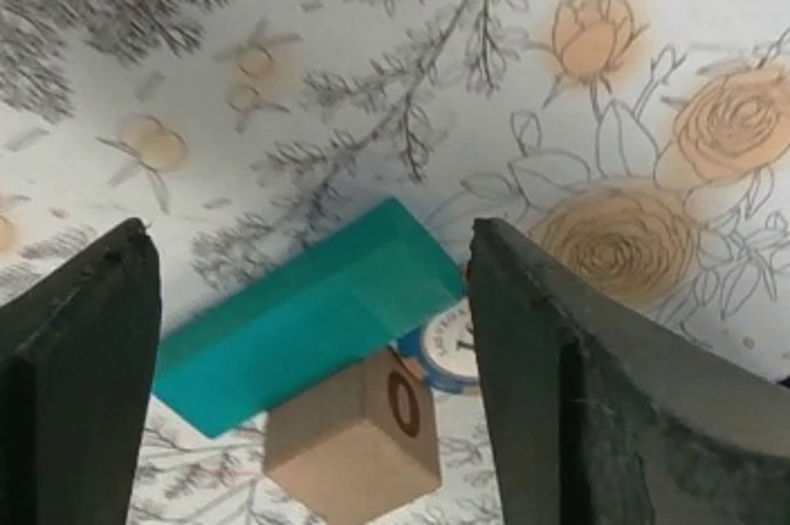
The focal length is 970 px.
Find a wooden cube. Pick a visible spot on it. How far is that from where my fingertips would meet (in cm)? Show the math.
Where the fingertips would meet: at (313, 243), depth ≈ 14.9 cm
Wooden cube: at (353, 449), depth ≈ 21.5 cm
Ahead = object depth − fingertip depth = 21.5 − 14.9 = 6.6 cm
Right of the fingertips ≈ 0.8 cm
Down from the fingertips ≈ 5.4 cm
Distance = √(ahead² + right² + down²) = √(6.6² + 0.8² + 5.4²) = 8.6 cm
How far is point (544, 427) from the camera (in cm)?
10.0
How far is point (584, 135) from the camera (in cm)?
20.6
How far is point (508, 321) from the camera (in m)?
0.12
